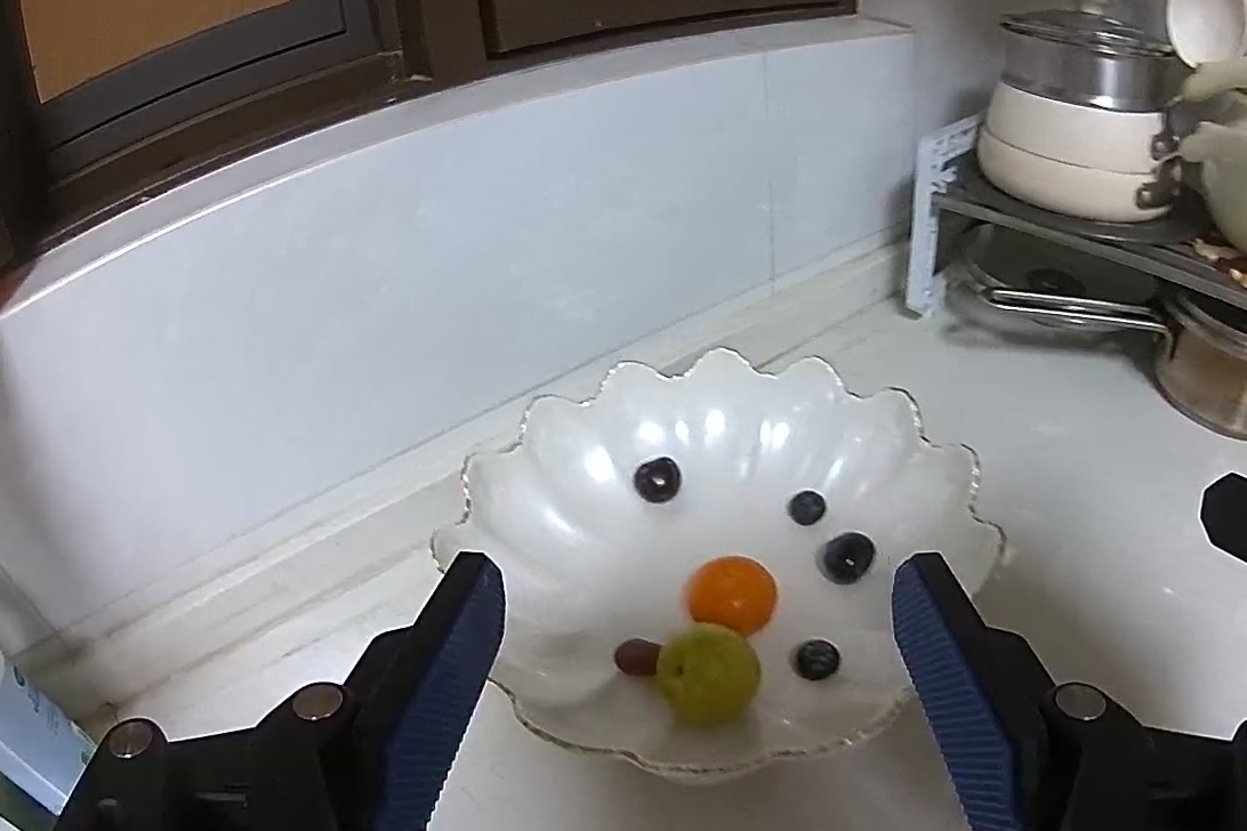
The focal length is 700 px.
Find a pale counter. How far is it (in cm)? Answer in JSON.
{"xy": [1105, 634], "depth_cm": 32.5}
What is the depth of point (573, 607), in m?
0.369
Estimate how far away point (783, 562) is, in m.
0.388
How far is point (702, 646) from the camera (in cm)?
29.4
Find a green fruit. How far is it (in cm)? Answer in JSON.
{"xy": [708, 674], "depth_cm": 28.7}
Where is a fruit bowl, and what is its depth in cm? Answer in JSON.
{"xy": [590, 438], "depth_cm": 43.3}
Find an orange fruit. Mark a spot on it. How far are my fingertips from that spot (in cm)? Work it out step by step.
Where the fingertips would meet: pixel (697, 564), depth: about 13.1 cm
Orange fruit: pixel (732, 590), depth: about 33.4 cm
Ahead = object depth - fingertip depth = 33.4 - 13.1 = 20.3 cm
Right of the fingertips: about 1.7 cm
Down from the fingertips: about 6.8 cm
Total distance = sqrt(ahead^2 + right^2 + down^2) = sqrt(20.3^2 + 1.7^2 + 6.8^2) = 21.5 cm
